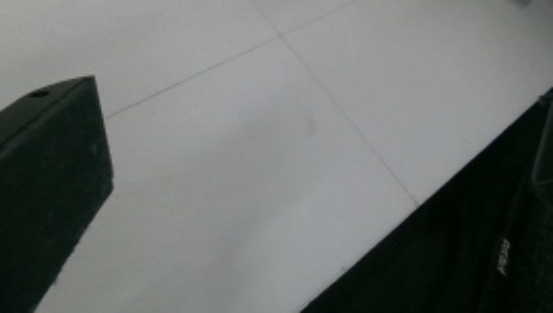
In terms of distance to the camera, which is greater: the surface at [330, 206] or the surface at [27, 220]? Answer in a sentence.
The surface at [330, 206] is further.

